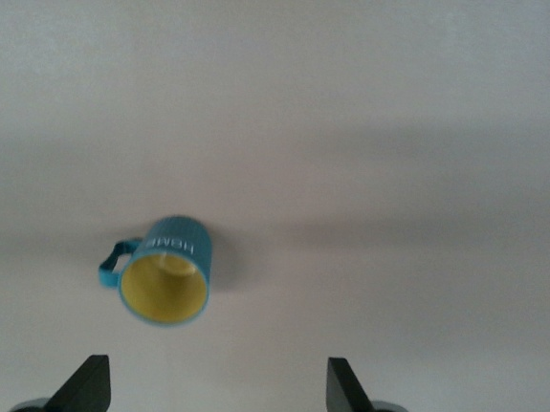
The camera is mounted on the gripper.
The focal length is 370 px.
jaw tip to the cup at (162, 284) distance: 26 centimeters
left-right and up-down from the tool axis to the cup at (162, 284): left by 8 centimeters, down by 3 centimeters
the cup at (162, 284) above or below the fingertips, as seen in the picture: above
